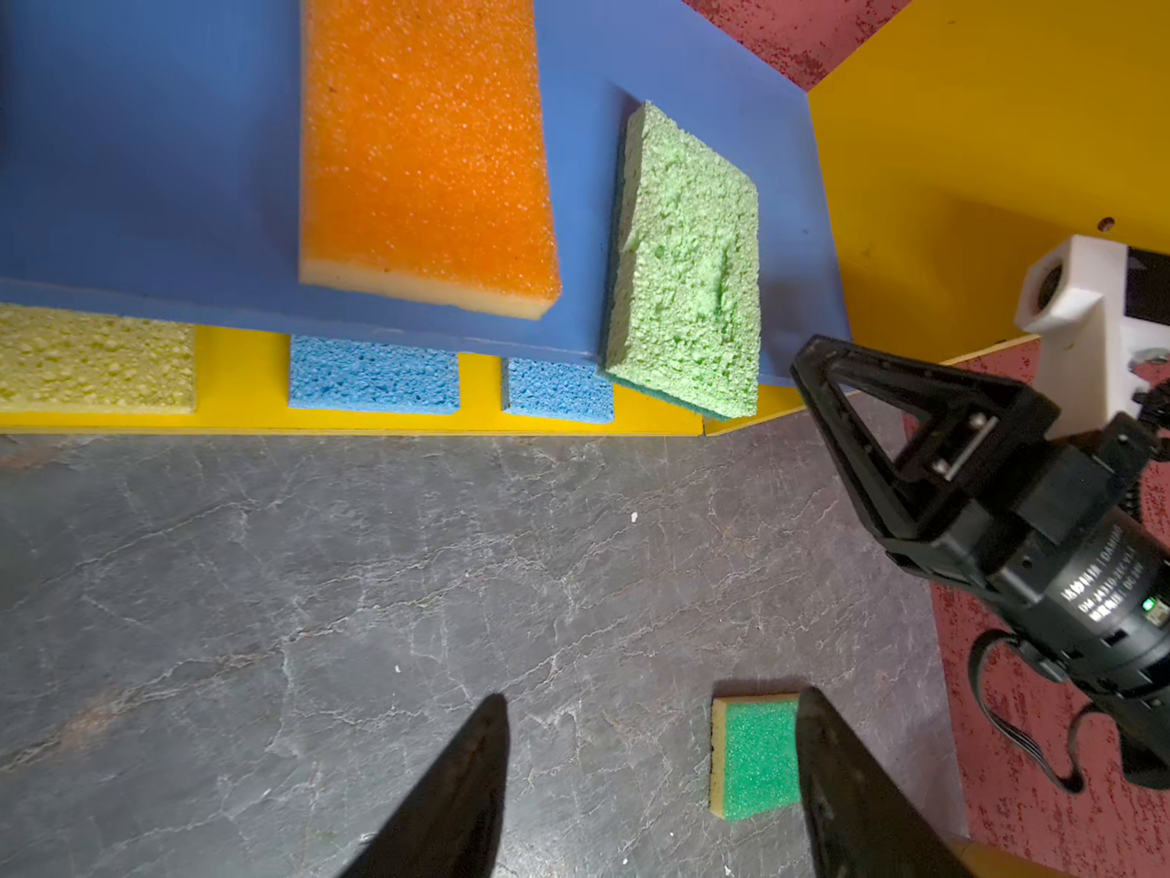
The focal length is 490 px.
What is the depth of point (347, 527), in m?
0.26
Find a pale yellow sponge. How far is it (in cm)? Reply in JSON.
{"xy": [143, 376], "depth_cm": 19.8}
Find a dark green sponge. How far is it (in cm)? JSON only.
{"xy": [753, 721], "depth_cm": 37.5}
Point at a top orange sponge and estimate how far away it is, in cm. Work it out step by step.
Position in the image: (426, 193)
Opposite edges: (303, 159), (545, 159)
Span in the image = 545 − 303 = 242 px
Real span ≈ 7.0 cm
Depth = focal length × real span / span in the image = 490 × 7.0 / 242 = 14.2 cm
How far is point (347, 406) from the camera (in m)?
0.24
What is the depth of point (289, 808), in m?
0.22
